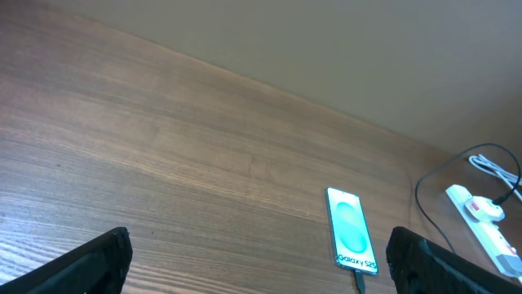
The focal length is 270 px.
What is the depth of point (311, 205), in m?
0.44
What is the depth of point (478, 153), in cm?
82.4
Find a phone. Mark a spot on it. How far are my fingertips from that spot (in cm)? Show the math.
Where the fingertips would meet: pixel (258, 241), depth: about 9.5 cm
Phone: pixel (354, 257), depth: about 38.8 cm
Forward = object depth - fingertip depth = 38.8 - 9.5 = 29.3 cm
Right of the fingertips: about 13.8 cm
Down from the fingertips: about 12.8 cm
Distance = sqrt(forward^2 + right^2 + down^2) = sqrt(29.3^2 + 13.8^2 + 12.8^2) = 34.8 cm
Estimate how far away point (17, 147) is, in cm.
32.3
